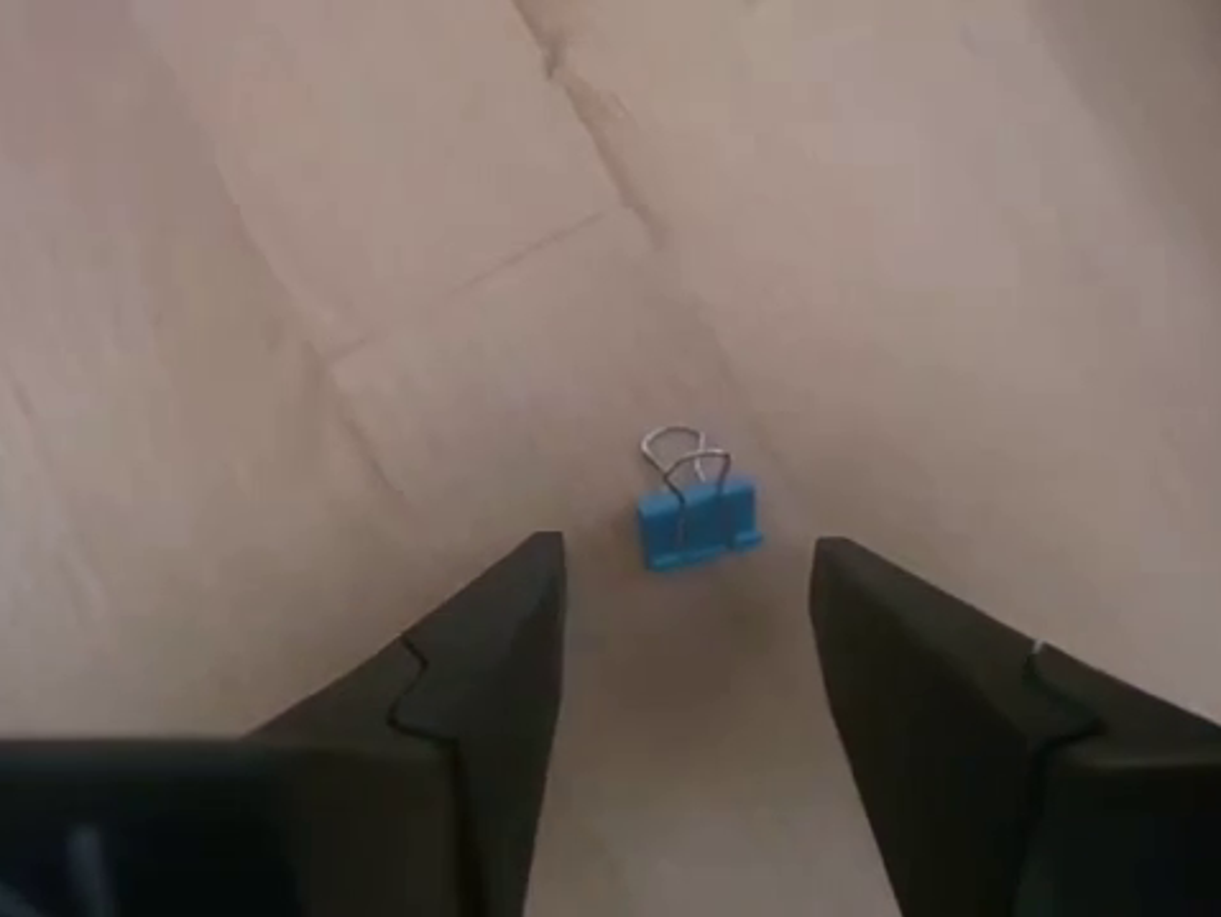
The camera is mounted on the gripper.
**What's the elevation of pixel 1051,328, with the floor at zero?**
0 cm.

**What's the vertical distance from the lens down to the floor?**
11 cm.

